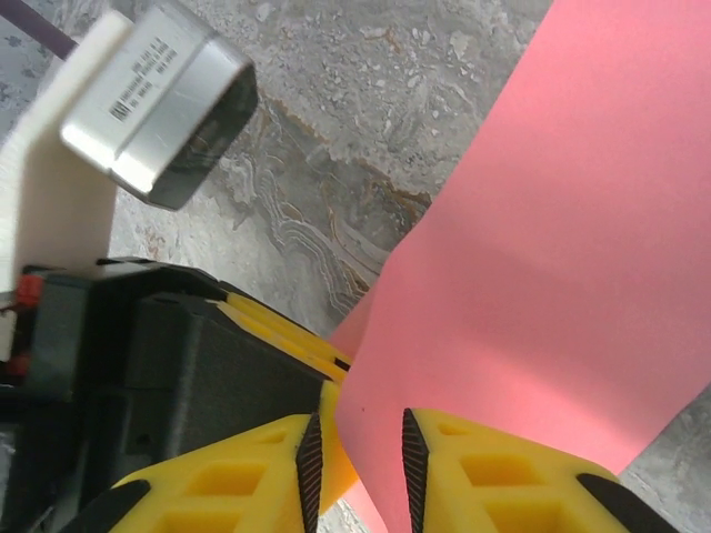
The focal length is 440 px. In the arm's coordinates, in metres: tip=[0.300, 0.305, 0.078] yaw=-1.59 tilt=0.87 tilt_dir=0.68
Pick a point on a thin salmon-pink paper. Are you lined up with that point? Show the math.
Thin salmon-pink paper: at (541, 308)
Going straight down, the gripper lands at: (477, 399)
Offset right in the image ≈ 0.023 m
Offset up in the image ≈ 0.028 m
Image right, in the arm's axes = (cos(yaw), sin(yaw)) = (cos(-1.59), sin(-1.59)) = (-0.019, -1.000)
Image up, in the arm's axes = (-sin(yaw), cos(yaw)) = (1.000, -0.019)
Move = offset right · image right + offset up · image up = 0.023 · (-0.019, -1.000) + 0.028 · (1.000, -0.019) = (0.028, -0.024) m
Target = tip + move = (0.300, 0.305) + (0.028, -0.024) = (0.328, 0.281) m
Distance to move = √(0.028² + (-0.024)²) = 0.037 m
Lined up (within 0.02 m)? 0.037 ≥ 0.02, so no
